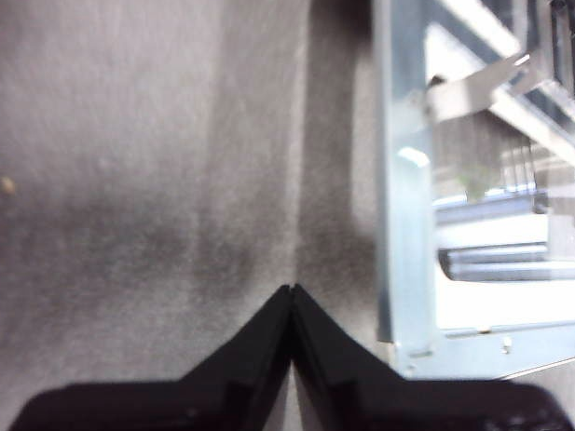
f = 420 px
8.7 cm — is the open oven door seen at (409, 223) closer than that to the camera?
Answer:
No.
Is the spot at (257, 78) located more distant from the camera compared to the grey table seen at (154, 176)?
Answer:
Yes.
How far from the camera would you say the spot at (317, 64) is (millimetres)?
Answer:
193 mm.
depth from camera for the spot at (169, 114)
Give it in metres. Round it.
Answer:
0.14 m.
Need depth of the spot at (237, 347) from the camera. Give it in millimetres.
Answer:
92 mm.
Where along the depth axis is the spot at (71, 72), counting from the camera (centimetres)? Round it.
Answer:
12 cm.
